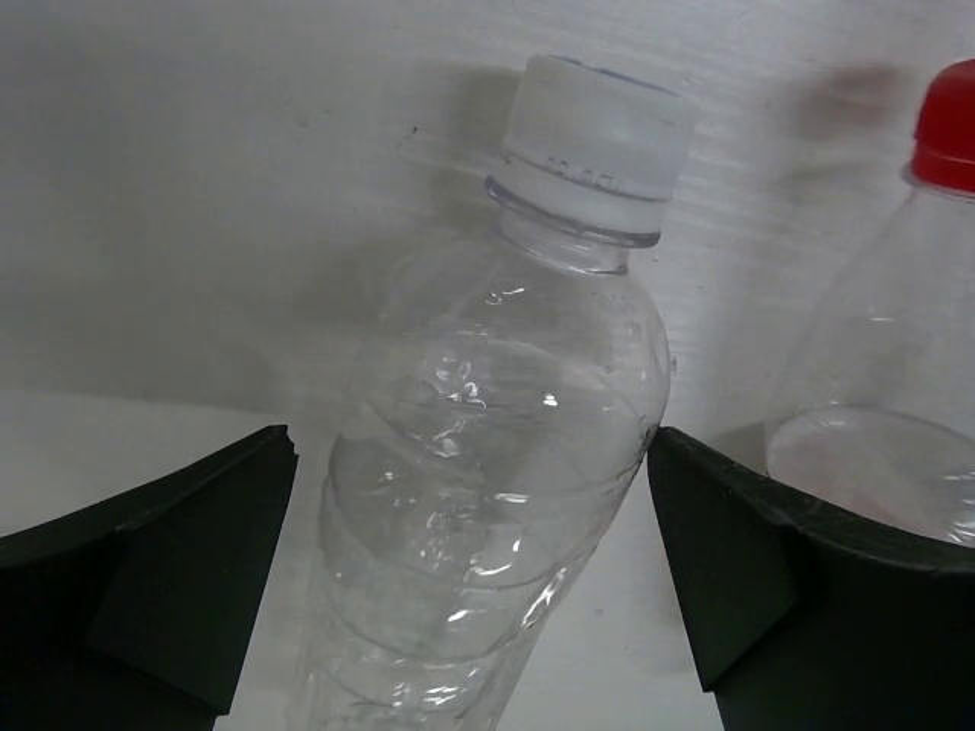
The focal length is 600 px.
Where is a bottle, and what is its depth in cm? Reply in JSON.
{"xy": [512, 379], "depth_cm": 14.7}
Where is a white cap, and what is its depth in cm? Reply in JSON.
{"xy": [597, 140], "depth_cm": 12.3}
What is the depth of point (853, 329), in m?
0.168
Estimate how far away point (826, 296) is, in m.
0.161
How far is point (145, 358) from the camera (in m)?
0.146
